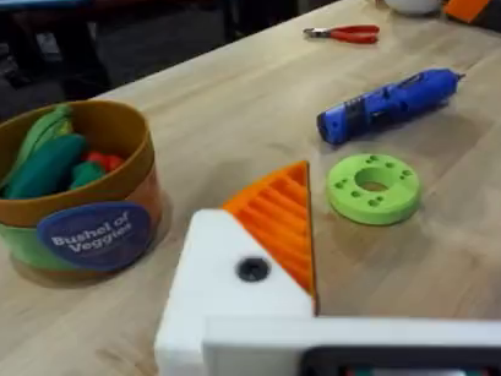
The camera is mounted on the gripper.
Q: Would a 3.1 centimetres slot accommodate the blue screwdriver at (391,107) widthwise?
A: No.
Q: So which is further, the blue screwdriver at (391,107) or the orange-brown bucket at (59,200)?
A: The blue screwdriver.
